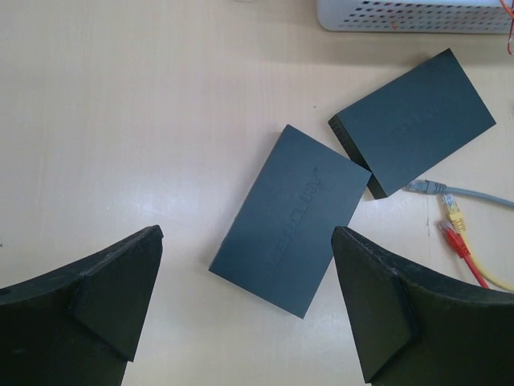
Q: How wide should I open the fingers to get around the black box at <402, 129>?
(a) 18 inches
(b) 8 inches
(c) 4 inches
A: c
Q: The white basket at <484, 16> from the black box at <402, 129>, distance?
(a) 3 inches
(b) 5 inches
(c) 9 inches
(d) 2 inches
A: b
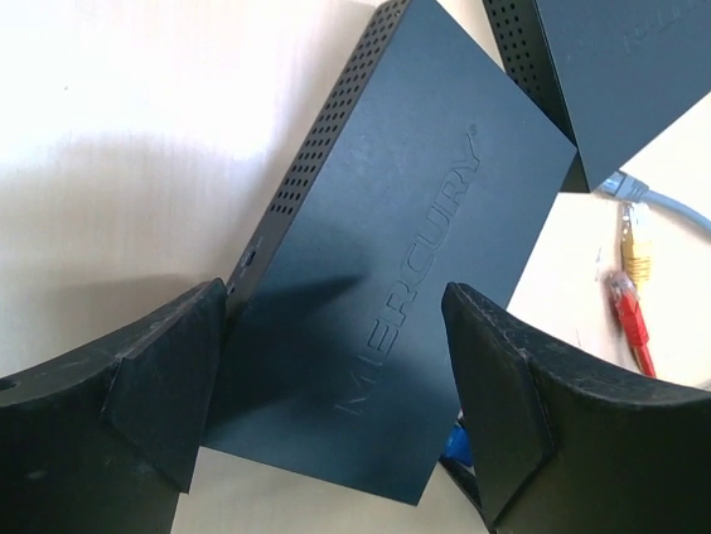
Q: The black box at <422, 181> from the yellow plug at <635, 240>, distance?
(a) 10 inches
(b) 4 inches
(c) 3 inches
(d) 6 inches
A: d
